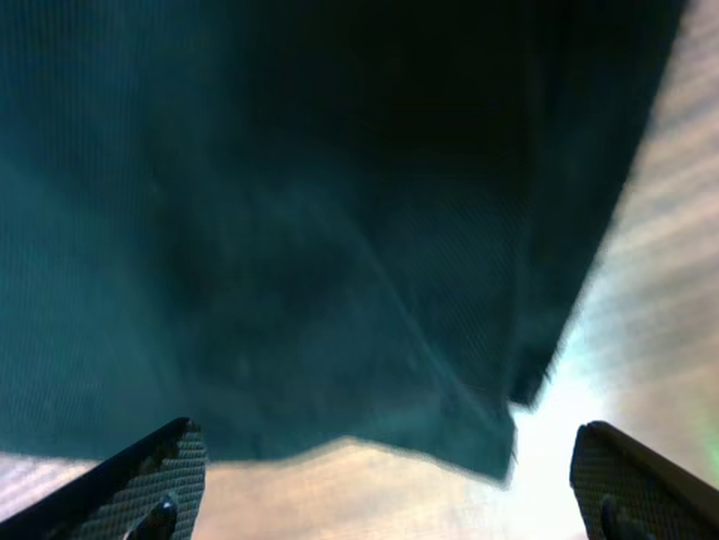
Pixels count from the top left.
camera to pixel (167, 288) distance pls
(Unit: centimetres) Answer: 11.7
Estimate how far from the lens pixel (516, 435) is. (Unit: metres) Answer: 0.144
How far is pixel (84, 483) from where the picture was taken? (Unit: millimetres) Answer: 68
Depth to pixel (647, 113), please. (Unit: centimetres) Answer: 8.2
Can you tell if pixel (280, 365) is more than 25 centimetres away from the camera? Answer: no
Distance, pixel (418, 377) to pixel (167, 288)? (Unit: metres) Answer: 0.067
